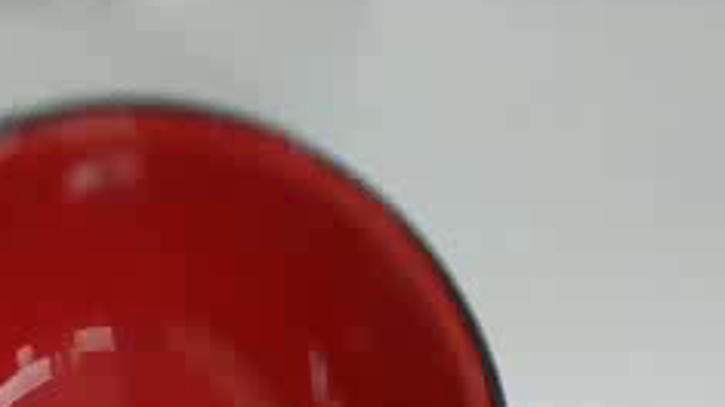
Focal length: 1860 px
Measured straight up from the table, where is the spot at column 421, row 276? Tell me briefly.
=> It's 2.1 inches up.
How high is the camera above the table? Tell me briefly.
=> The camera is at 17.2 inches.
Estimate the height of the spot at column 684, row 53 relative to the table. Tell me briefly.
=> Its height is 0.0 inches.
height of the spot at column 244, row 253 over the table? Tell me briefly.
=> Its height is 1.3 inches.
